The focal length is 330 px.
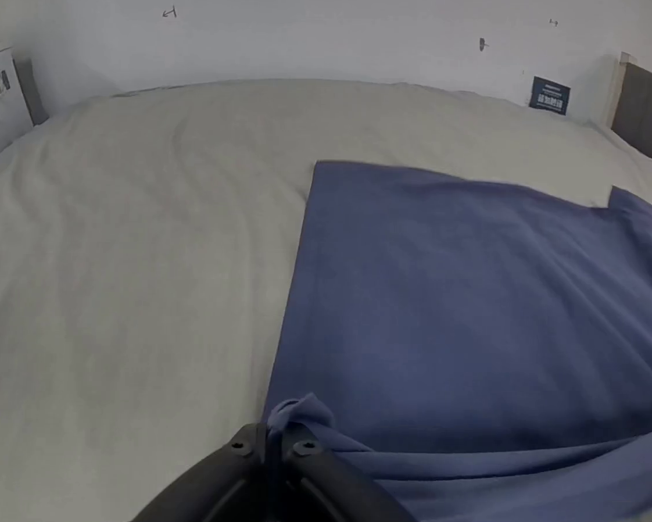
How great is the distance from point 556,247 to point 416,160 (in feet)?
0.737

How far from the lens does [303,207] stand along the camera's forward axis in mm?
345

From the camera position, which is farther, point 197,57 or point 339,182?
point 197,57

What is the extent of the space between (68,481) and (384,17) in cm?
116.7

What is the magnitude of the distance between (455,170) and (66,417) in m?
0.512

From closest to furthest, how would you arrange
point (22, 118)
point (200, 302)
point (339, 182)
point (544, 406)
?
point (544, 406), point (200, 302), point (339, 182), point (22, 118)

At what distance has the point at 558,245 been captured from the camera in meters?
0.323

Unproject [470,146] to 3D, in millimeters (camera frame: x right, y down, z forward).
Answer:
(255, -196, 525)

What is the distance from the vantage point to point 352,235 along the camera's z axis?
0.309m

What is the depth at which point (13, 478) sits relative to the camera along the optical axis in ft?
0.384

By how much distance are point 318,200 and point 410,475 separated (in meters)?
0.271

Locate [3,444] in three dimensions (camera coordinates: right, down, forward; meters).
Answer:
(-0.225, 0.132, 0.131)

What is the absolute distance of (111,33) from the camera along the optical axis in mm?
778

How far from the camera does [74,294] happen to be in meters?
0.240

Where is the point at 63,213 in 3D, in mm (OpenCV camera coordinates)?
(-333, -68, 331)

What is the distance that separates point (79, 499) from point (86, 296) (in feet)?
0.579

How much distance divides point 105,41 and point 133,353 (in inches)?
46.15

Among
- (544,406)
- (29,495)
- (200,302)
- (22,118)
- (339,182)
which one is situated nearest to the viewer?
(29,495)

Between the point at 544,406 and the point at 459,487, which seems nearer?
the point at 459,487

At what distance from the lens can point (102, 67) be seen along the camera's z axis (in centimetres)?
85.0

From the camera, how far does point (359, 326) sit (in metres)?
0.235

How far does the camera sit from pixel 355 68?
93.1cm

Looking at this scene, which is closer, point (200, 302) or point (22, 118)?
point (200, 302)
